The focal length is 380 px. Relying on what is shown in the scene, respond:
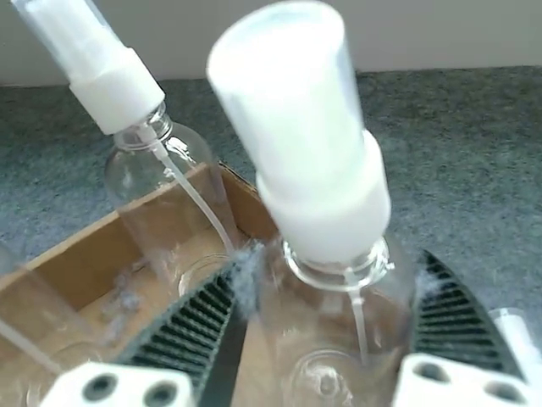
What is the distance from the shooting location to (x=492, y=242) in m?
0.198

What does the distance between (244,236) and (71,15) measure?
143mm

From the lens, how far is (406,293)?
0.320ft

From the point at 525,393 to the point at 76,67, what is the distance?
0.410 feet

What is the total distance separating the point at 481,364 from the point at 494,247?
0.144 meters

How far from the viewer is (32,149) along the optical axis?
1.046ft

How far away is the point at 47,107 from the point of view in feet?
1.207

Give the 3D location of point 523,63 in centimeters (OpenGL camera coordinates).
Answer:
(20.6, 11.3, -31.0)

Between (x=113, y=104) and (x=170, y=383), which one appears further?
(x=113, y=104)

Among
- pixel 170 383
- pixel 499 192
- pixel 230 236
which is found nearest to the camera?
pixel 170 383

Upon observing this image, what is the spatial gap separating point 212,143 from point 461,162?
173 mm

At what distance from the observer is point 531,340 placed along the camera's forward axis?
5.81 inches

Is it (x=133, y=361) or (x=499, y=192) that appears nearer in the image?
(x=133, y=361)

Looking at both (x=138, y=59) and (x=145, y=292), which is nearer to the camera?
(x=138, y=59)

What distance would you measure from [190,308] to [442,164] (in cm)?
20.0

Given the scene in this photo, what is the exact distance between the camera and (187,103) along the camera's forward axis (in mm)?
338

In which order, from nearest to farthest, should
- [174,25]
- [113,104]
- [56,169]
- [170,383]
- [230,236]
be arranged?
1. [170,383]
2. [113,104]
3. [230,236]
4. [56,169]
5. [174,25]

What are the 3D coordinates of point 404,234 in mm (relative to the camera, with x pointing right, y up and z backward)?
(73, -17, -209)

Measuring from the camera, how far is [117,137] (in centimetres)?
12.0

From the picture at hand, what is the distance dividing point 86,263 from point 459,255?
187 millimetres

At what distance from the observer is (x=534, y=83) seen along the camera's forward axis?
0.943 feet

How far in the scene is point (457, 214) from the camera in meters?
0.214

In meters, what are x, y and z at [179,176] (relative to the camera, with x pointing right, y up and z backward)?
(-0.032, 0.009, -0.134)
